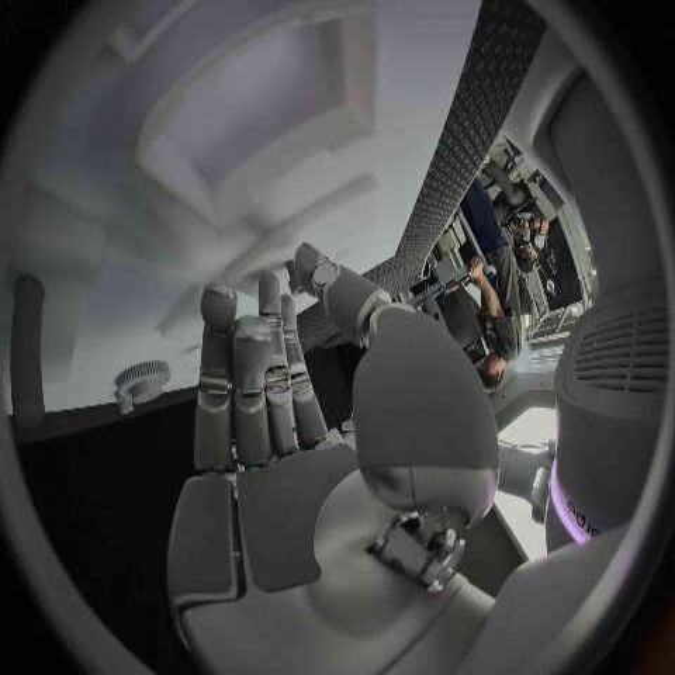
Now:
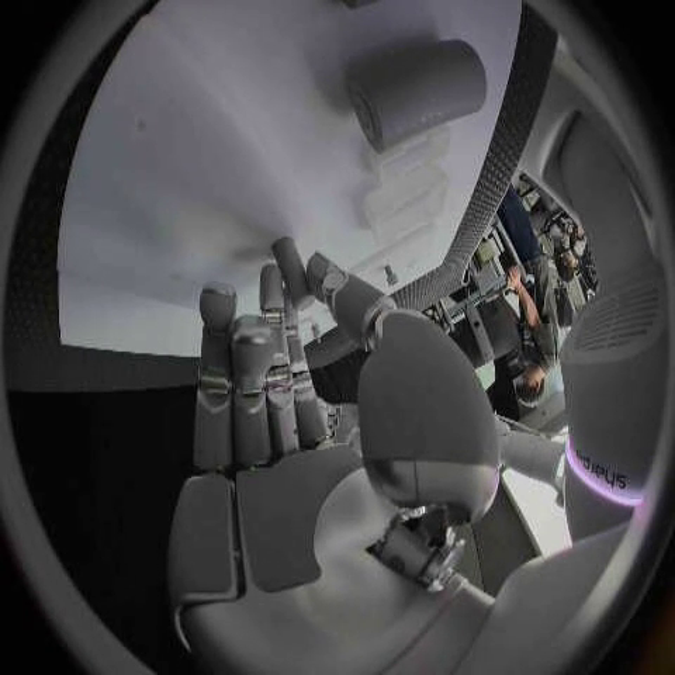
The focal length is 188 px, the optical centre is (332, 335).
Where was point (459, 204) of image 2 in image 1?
[422, 148]
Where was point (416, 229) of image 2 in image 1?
[338, 189]
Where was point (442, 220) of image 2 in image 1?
[391, 175]
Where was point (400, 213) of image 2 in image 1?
[276, 141]
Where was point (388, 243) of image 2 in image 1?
[280, 220]
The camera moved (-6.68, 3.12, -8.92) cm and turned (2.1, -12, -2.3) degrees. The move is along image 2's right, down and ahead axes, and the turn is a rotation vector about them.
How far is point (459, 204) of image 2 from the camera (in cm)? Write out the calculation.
Match in image 1: (422, 148)
Lens distortion: too large to triangulate
Estimated depth ≈ 16.7 cm
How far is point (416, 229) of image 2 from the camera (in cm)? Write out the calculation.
Match in image 1: (338, 189)
Lens distortion: too large to triangulate
Estimated depth ≈ 18.1 cm
